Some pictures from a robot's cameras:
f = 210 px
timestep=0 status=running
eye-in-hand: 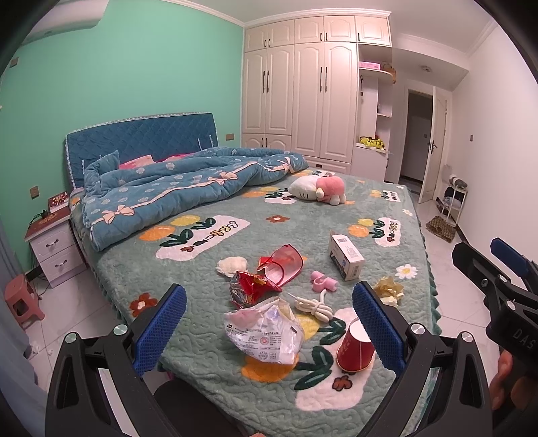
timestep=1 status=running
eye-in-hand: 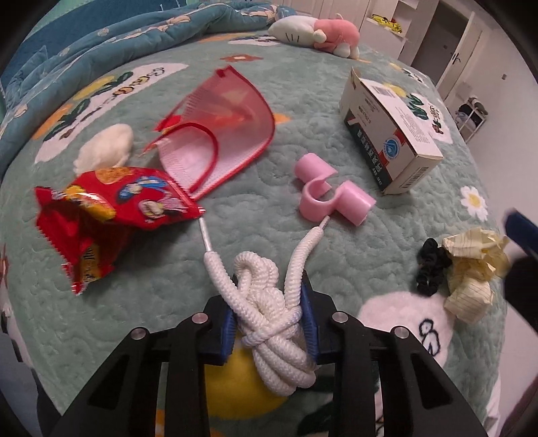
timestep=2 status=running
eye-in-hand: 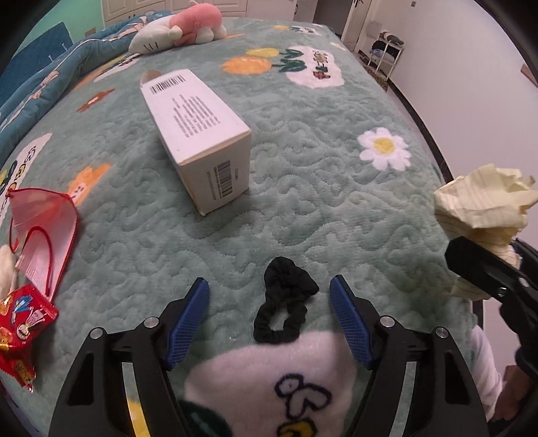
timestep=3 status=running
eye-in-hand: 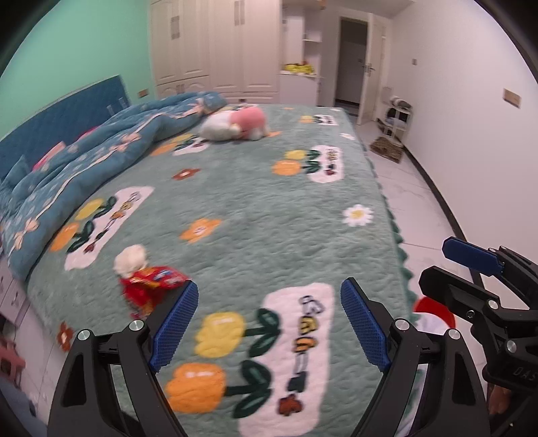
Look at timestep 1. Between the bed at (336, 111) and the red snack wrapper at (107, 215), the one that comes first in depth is the red snack wrapper.
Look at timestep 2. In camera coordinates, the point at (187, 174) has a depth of 0.1 meters.
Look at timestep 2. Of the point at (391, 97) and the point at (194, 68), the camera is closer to the point at (194, 68).
